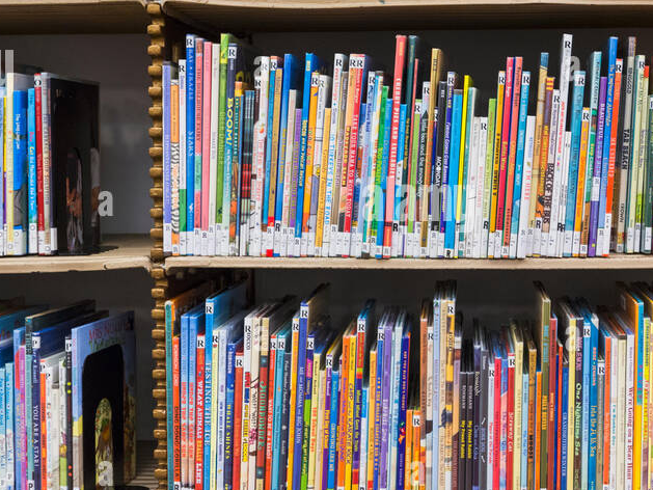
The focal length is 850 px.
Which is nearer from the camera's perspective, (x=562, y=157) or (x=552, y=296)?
(x=562, y=157)

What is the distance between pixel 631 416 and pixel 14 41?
60.6 inches

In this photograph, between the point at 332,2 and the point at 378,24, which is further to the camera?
the point at 378,24

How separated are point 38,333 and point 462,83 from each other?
2.85 feet

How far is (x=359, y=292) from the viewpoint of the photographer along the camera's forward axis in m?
1.92

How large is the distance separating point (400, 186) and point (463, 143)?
0.13 meters

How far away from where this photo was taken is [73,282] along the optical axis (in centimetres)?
200

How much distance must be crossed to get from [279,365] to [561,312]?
1.75 feet

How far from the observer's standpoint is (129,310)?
186 cm

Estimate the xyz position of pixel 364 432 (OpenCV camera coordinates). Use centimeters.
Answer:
(7, 33, 150)

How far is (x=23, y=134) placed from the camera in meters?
1.54

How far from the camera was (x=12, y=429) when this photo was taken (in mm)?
1562

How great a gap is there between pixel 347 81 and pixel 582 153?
421 millimetres

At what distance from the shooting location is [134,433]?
178 centimetres

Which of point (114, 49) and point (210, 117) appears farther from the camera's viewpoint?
point (114, 49)

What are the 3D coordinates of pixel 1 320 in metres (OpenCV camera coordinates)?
(-0.59, 0.14, 1.65)

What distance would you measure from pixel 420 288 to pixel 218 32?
697 mm

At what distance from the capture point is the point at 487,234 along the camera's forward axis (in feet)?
4.74

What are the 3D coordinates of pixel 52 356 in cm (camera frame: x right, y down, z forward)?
(-48, 20, 156)

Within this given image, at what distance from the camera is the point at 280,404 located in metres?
1.51

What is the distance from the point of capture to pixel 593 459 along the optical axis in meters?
1.44
